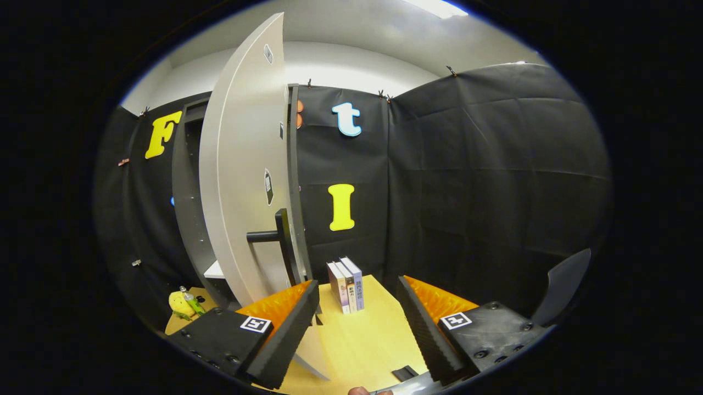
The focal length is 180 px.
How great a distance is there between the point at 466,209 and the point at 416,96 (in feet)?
2.431

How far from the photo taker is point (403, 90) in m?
1.026

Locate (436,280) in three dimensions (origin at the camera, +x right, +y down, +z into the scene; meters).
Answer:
(0.417, 0.448, 0.783)

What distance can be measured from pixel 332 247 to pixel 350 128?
2.524 ft

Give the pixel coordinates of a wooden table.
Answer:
(362, 340)

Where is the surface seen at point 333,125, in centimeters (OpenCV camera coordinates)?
(-12.4, -49.8, 89.3)

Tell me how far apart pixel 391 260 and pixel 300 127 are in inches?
40.09

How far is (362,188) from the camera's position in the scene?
3.245 ft

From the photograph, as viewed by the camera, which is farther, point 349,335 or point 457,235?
point 457,235

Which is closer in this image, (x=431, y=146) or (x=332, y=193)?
(x=431, y=146)

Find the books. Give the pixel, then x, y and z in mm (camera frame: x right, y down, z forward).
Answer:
(349, 285), at (-24, 327, 577)

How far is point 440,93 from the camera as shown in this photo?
0.657 m

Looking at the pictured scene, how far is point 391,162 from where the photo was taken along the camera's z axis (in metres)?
1.018

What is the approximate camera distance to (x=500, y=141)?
0.481 meters

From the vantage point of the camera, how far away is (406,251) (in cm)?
96.8

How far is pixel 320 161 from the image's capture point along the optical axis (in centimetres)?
89.6

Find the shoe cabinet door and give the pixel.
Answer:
[241,181]

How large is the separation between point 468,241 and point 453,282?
25.1 centimetres

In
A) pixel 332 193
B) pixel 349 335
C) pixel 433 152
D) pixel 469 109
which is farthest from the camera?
pixel 332 193

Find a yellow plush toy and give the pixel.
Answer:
(182, 305)

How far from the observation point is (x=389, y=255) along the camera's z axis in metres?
1.054
